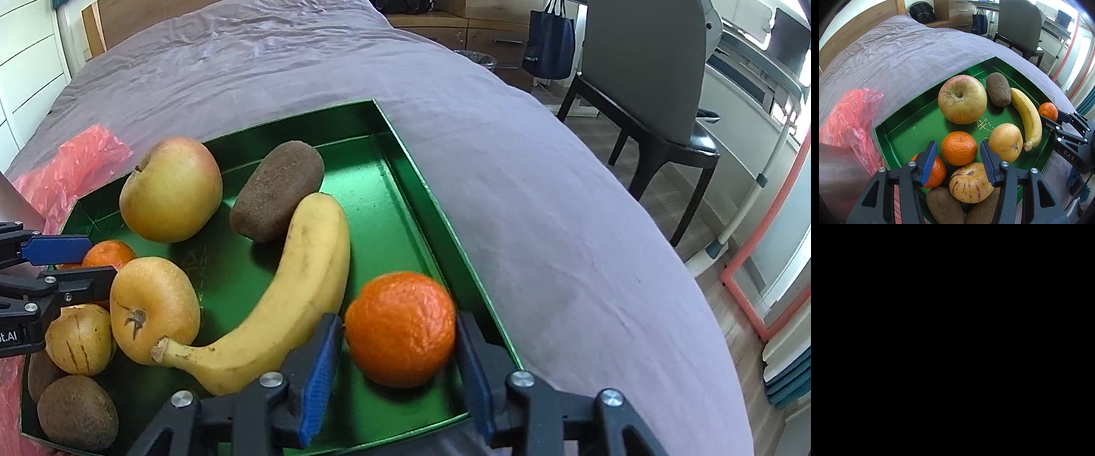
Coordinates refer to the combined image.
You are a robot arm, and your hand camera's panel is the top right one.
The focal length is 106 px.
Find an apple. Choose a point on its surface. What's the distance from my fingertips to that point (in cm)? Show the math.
Where the fingertips would meet: at (957, 144), depth ≈ 13.1 cm
Apple: at (962, 99), depth ≈ 12.6 cm
Forward = object depth − fingertip depth = 12.6 − 13.1 = -0.5 cm
Right of the fingertips ≈ 0.6 cm
Down from the fingertips ≈ -5.5 cm
Distance = √(forward² + right² + down²) = √((-0.5)² + 0.6² + (-5.5)²) = 5.6 cm
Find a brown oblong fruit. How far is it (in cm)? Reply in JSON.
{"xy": [998, 91], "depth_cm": 16.3}
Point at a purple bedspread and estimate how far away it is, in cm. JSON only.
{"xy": [896, 57], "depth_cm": 27.8}
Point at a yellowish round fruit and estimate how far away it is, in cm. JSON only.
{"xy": [1006, 142], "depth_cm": 11.2}
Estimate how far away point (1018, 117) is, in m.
0.169
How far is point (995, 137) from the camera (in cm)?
11.8
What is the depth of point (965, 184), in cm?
8.9
